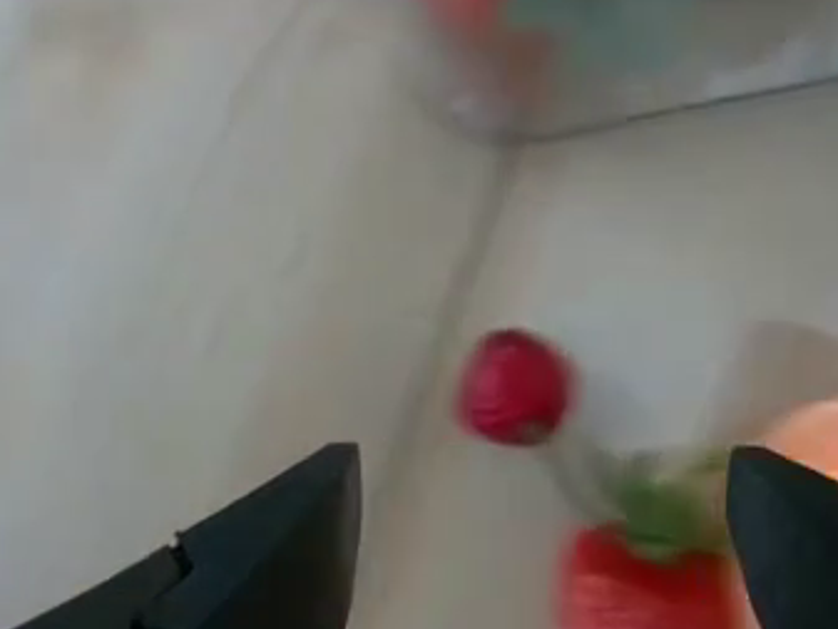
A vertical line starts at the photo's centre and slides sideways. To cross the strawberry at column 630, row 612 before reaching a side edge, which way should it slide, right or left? right
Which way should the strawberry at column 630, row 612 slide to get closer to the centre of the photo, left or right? left
